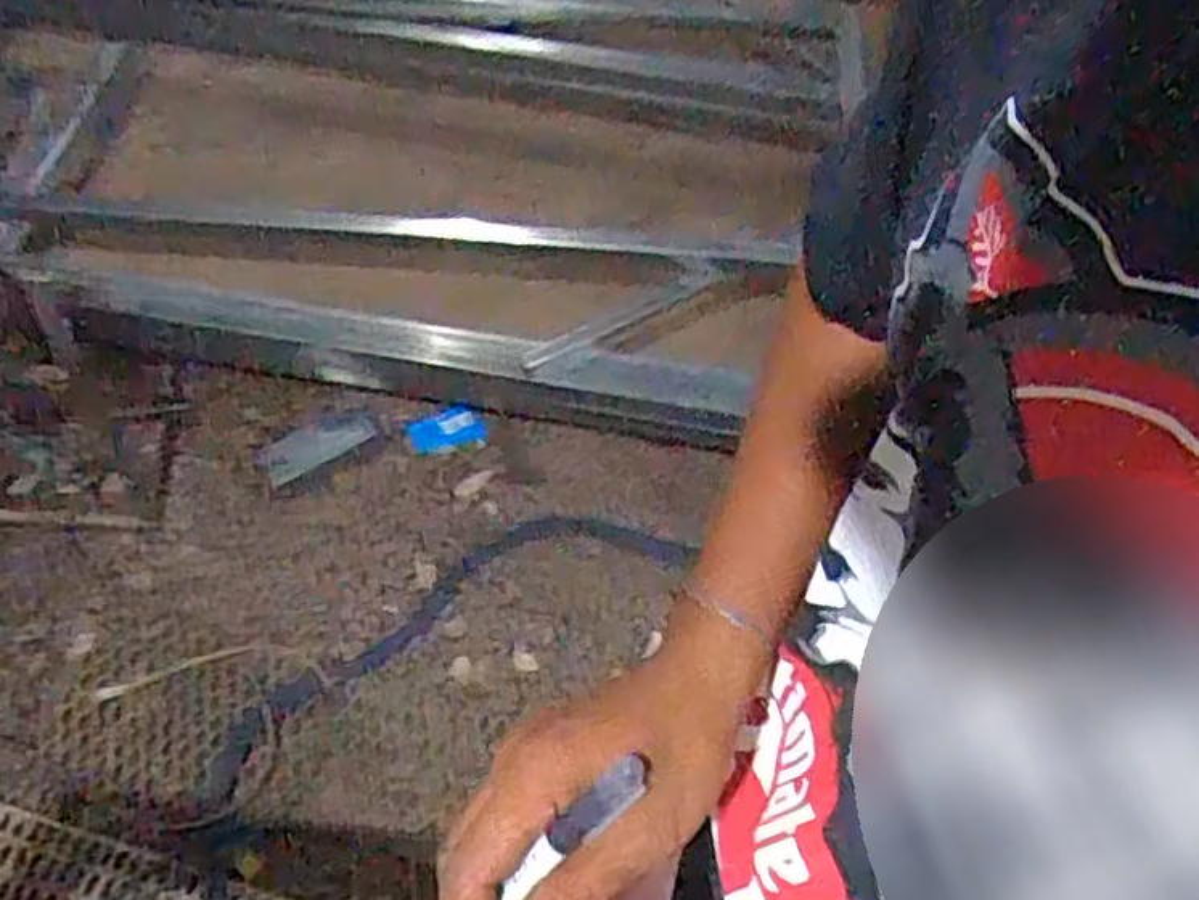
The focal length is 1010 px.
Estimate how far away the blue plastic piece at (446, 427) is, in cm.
167.1
